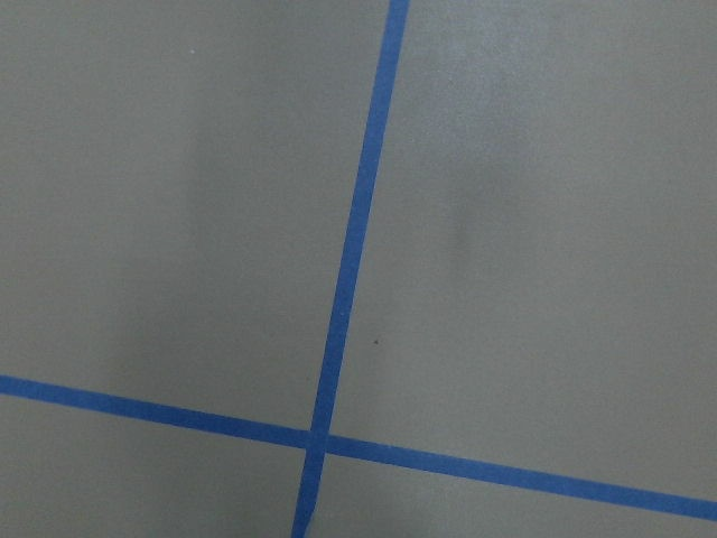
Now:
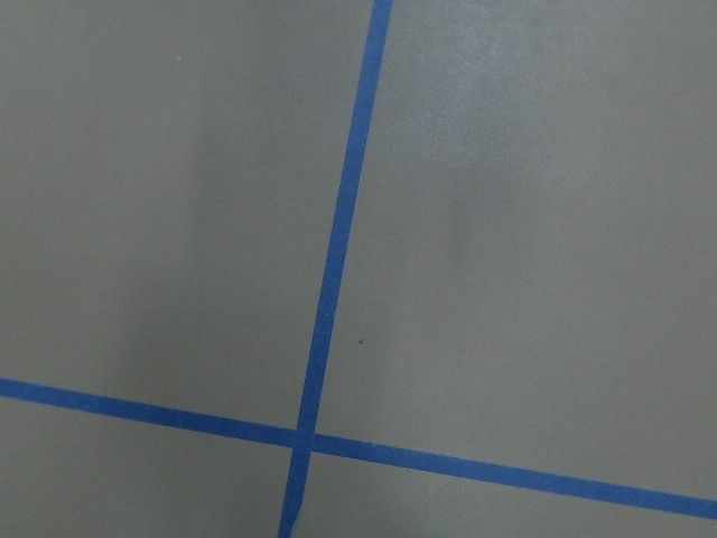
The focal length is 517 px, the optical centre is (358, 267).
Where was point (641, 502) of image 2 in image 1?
[659, 506]
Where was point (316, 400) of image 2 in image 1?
[330, 401]
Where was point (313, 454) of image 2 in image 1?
[327, 456]
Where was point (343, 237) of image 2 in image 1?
[359, 235]
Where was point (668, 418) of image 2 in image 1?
[687, 421]
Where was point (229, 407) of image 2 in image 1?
[241, 407]
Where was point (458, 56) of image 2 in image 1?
[478, 51]
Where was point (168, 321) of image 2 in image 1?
[180, 319]
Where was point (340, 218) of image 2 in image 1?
[355, 215]
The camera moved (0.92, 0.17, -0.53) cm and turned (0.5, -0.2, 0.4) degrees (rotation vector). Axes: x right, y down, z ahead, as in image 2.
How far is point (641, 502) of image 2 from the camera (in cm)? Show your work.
In image 1: (659, 506)
Lens distortion: small
With the camera's turn undone = (659, 506) rotated by (-0.5, 0.2, -0.4) degrees = (664, 510)
Disparity in x = 664 − 641 = 23 px
Pixels from centre = 664 − 358 = 306 px
Depth = (focal length × move right − pixels from centre × move ahead) / disparity = (517 × 0.92 − 306 × (-0.53)) / 23 = (475.64 − (-162.18)) / 23 = 637.82 / 23 = 27.7 cm
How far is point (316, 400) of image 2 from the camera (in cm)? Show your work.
In image 1: (330, 401)
Lens distortion: small
With the camera's turn undone = (330, 401) rotated by (-0.5, 0.2, -0.4) degrees = (333, 406)
Disparity in x = 333 − 316 = 17 px
Pixels from centre = 333 − 358 = -25 px
Depth = (focal length × move right − pixels from centre × move ahead) / disparity = (517 × 0.92 − (-25) × (-0.53)) / 17 = (475.64 − 13.25) / 17 = 462.39 / 17 = 27.2 cm
